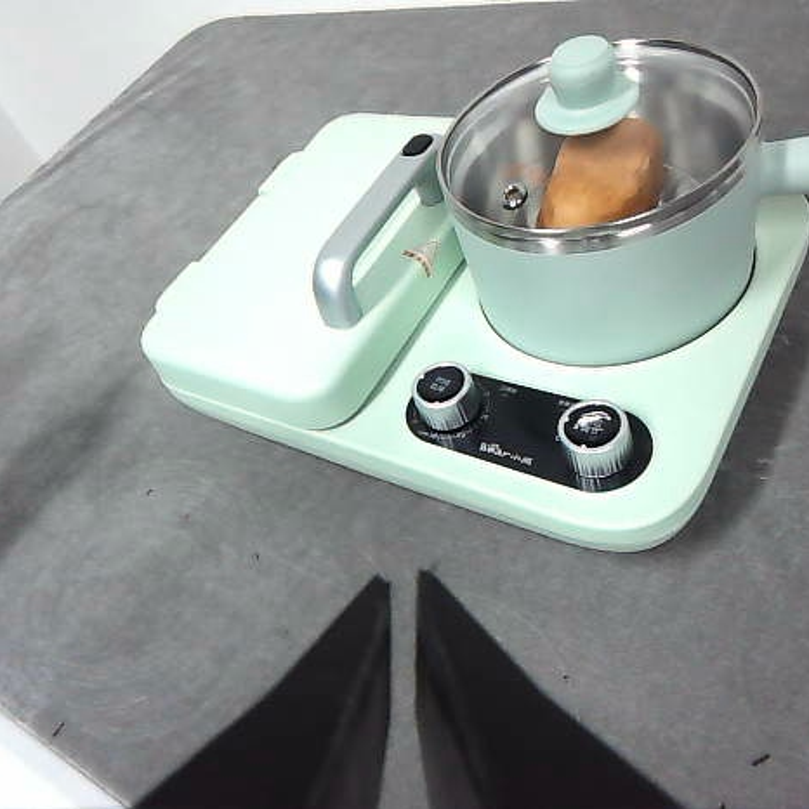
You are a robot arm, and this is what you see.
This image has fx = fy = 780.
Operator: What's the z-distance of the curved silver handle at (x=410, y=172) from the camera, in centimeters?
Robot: 45.2
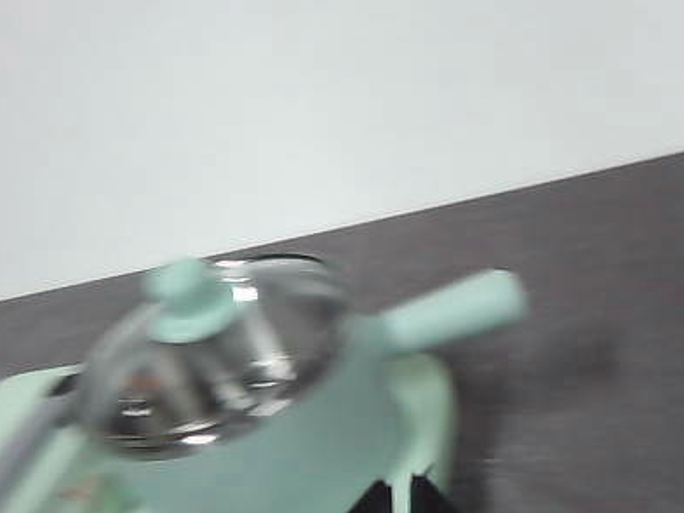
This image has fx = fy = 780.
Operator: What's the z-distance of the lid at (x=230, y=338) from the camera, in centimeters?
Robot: 38.8
